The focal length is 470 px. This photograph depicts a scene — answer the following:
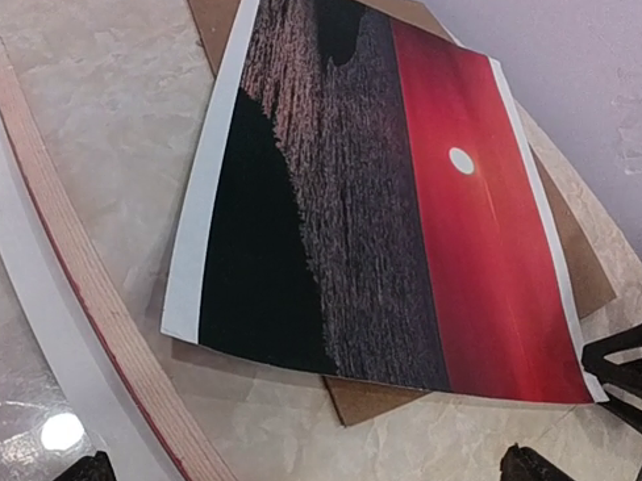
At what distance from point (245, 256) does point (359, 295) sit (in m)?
0.066

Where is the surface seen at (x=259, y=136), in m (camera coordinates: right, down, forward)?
(-0.038, -0.066, 0.286)

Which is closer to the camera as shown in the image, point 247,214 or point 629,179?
point 247,214

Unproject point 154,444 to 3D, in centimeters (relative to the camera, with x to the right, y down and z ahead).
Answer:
(-6.8, 8.4, 16.9)

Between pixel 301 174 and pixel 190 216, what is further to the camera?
pixel 301 174

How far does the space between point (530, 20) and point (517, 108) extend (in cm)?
13.3

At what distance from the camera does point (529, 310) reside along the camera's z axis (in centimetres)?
30.6

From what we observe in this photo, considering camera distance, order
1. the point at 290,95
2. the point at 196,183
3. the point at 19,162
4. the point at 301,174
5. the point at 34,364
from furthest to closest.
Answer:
1. the point at 290,95
2. the point at 301,174
3. the point at 196,183
4. the point at 19,162
5. the point at 34,364

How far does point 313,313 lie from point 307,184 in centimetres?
8.4

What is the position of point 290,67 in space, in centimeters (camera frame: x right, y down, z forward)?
(-2.2, -13.1, 33.5)

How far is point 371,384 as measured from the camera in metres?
0.231

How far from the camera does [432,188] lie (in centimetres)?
32.7

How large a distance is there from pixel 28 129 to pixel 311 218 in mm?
166

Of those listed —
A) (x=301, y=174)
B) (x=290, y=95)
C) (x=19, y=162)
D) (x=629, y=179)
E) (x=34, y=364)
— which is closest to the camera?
(x=34, y=364)

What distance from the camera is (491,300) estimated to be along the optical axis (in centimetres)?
29.5

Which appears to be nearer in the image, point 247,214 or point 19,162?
point 19,162

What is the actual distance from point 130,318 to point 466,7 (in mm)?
575

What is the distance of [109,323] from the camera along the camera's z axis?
0.177 meters

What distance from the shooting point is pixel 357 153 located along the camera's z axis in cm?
31.4

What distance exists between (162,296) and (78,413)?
69mm

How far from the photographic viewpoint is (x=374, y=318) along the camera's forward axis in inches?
9.84

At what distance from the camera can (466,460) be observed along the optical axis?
0.229 metres

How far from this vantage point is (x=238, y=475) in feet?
0.600
